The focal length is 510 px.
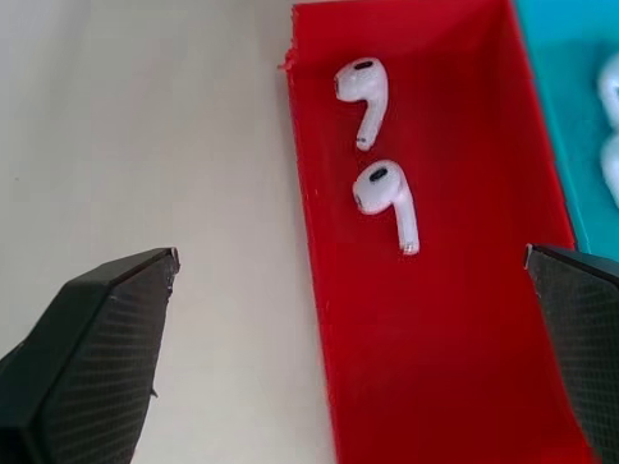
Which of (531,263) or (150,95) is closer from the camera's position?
(531,263)

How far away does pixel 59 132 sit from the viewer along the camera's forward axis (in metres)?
0.198

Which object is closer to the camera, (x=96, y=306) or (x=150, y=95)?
(x=96, y=306)

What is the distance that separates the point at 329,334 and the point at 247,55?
0.380ft

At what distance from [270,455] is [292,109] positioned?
12.5cm

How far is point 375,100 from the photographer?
0.189 meters

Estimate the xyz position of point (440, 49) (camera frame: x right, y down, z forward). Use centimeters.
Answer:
(5.3, -7.4, 20.0)

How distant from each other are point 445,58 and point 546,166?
2.51 inches

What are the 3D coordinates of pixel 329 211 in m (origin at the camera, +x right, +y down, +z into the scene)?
(0.007, -0.008, 0.190)

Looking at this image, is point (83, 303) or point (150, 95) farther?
point (150, 95)

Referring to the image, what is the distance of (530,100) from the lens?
17.8 cm

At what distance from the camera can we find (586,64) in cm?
20.3

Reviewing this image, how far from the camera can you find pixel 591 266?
0.256 feet

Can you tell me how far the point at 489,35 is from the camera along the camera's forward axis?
0.632ft

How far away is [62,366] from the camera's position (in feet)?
0.205

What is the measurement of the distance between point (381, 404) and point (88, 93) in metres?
0.162

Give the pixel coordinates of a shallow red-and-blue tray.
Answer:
[439,338]

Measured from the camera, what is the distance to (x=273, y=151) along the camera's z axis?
197 millimetres
